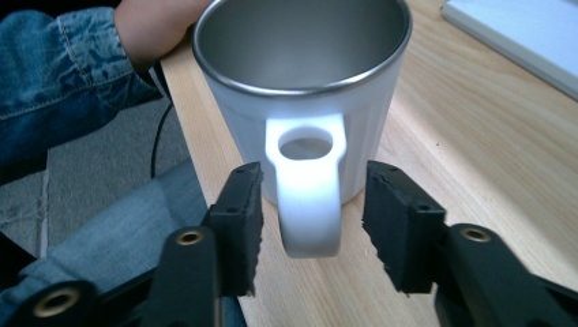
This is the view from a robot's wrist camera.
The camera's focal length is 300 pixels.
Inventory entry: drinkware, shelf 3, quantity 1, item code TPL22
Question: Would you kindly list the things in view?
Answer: A white mug on a wooden table, black gripper jaws, a person's hand and denim clothing, a dark cable and part of a pale flat object are in view.

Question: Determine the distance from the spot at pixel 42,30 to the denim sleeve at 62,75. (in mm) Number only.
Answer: 38

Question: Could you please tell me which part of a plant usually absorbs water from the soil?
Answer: The roots

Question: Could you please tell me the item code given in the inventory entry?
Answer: The item code in the entry is TPL22.

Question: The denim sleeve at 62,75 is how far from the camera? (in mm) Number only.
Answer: 257

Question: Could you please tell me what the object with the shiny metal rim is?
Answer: A white mug

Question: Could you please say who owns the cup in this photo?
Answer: I can't tell from the photo.

